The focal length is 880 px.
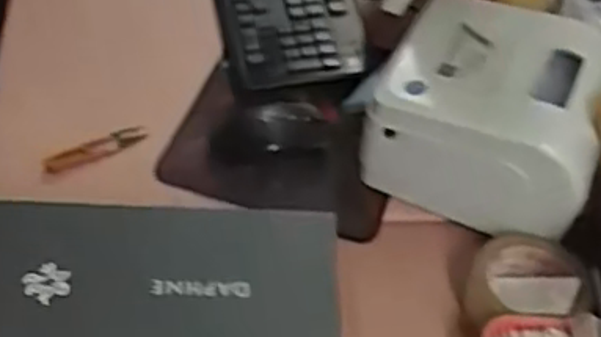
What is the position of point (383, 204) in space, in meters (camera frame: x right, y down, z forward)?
(0.077, 0.034, 0.815)

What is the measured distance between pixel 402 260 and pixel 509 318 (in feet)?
0.421

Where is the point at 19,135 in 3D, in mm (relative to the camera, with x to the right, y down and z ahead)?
(-401, -47, 1250)

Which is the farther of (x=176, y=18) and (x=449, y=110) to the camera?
(x=176, y=18)

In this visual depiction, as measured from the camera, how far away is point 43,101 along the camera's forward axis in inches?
50.13

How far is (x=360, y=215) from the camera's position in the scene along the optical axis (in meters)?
0.806

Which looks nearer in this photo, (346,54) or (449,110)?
(449,110)

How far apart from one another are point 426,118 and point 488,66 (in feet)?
0.235

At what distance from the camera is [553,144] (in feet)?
2.331

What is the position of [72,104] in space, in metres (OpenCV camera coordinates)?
(-0.323, -0.091, 1.249)

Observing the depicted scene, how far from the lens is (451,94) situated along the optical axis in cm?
74.3

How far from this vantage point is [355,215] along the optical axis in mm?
806

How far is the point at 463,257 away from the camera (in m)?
0.778

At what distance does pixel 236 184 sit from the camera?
80.7 centimetres

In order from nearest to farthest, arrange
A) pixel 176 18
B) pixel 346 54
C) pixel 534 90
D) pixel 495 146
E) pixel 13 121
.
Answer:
pixel 495 146 < pixel 534 90 < pixel 346 54 < pixel 176 18 < pixel 13 121

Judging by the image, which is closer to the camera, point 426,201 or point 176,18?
point 426,201

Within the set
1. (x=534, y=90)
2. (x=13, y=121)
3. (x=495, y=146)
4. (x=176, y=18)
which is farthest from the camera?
(x=13, y=121)

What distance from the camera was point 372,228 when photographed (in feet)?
2.651

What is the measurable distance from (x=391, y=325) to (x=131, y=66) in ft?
1.950

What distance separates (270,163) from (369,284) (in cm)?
14.7

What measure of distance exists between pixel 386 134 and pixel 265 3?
248 mm

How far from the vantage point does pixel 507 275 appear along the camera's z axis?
768mm

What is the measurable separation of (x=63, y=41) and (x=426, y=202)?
67.6 cm
